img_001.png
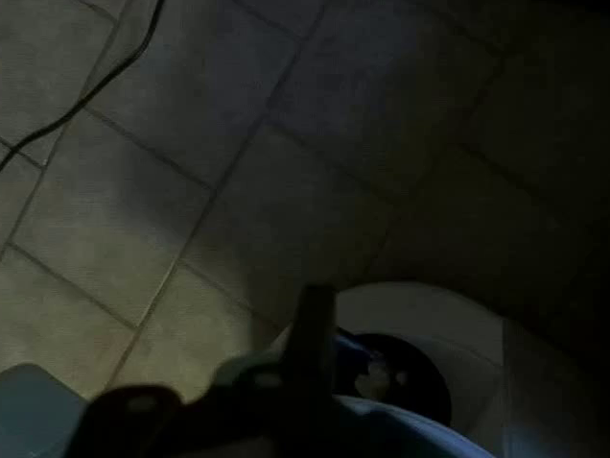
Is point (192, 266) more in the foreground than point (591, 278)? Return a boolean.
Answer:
false
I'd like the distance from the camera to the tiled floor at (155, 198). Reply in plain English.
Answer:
The tiled floor at (155, 198) has a depth from the camera of 4.4 feet.
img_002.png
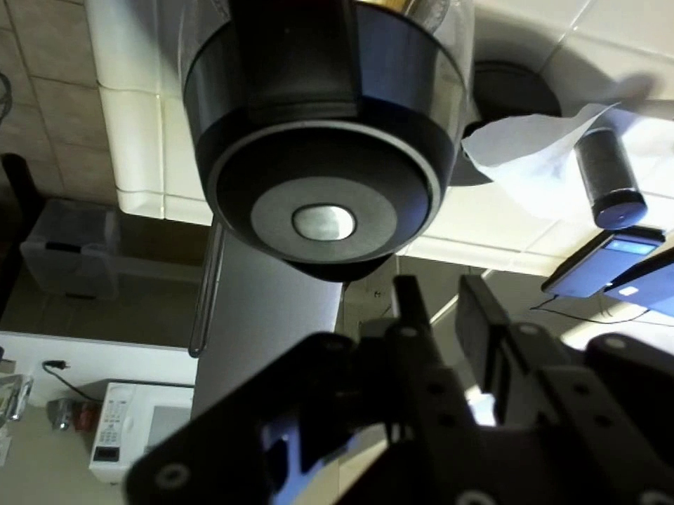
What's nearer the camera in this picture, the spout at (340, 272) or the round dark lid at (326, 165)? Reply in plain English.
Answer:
Of the round dark lid at (326, 165) and the spout at (340, 272), the one nearer the lens is the round dark lid.
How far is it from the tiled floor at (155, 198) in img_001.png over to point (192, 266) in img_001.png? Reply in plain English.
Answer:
The real-world distance between the tiled floor at (155, 198) in img_001.png and point (192, 266) in img_001.png is approximately 0.5 feet.
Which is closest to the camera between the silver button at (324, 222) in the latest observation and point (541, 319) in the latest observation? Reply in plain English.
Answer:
Of point (541, 319) in the latest observation and the silver button at (324, 222) in the latest observation, the one nearer the lens is the silver button at (324, 222) in the latest observation.
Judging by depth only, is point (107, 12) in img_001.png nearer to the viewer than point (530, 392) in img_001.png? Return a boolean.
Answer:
false
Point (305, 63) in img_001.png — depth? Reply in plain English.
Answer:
The camera is separated from point (305, 63) in img_001.png by 4.1 feet.
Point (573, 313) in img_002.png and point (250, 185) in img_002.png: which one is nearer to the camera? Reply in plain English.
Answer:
Comparing point (573, 313) in img_002.png with point (250, 185) in img_002.png, the nearer to the camera is point (250, 185) in img_002.png.
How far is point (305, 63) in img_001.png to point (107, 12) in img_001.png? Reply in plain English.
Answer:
A string stretched from point (305, 63) in img_001.png to point (107, 12) in img_001.png would measure 1.2 feet.
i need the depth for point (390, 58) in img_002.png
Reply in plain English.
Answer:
From the lens, point (390, 58) in img_002.png is about 0.6 feet away.
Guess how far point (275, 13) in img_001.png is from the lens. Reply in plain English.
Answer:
Seen from the camera, point (275, 13) in img_001.png lies at a depth of 4.1 feet.
